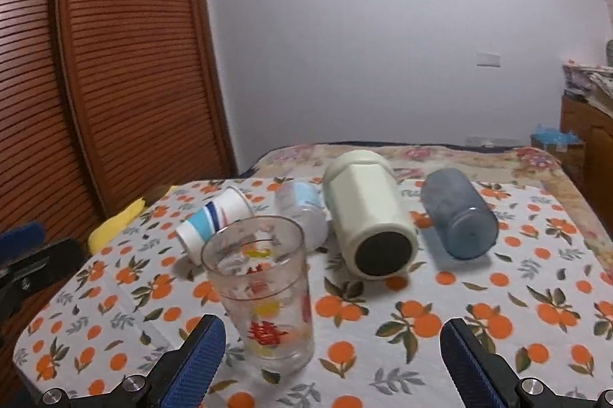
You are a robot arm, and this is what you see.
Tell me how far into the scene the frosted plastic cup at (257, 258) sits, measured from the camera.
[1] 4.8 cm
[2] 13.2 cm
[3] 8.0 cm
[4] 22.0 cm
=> [4] 22.0 cm
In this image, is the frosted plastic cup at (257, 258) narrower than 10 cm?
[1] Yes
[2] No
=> [1] Yes
